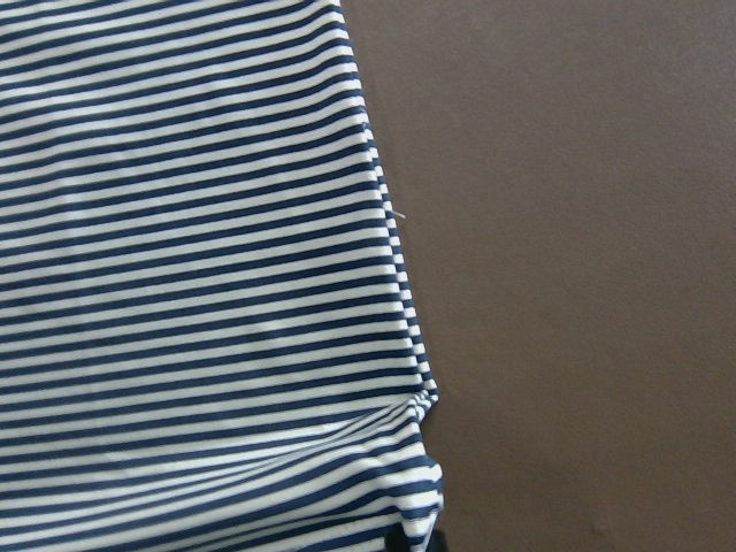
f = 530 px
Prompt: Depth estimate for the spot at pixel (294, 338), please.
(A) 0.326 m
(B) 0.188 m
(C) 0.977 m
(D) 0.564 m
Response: B

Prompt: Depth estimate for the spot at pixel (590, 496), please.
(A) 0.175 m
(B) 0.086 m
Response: A

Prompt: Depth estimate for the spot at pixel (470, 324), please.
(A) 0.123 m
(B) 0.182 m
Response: B

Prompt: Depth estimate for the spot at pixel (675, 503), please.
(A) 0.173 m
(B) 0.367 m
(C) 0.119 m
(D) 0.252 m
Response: A

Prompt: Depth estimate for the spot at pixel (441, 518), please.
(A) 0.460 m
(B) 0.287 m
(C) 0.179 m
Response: C

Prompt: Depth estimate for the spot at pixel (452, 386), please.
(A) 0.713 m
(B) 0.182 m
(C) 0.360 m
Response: B

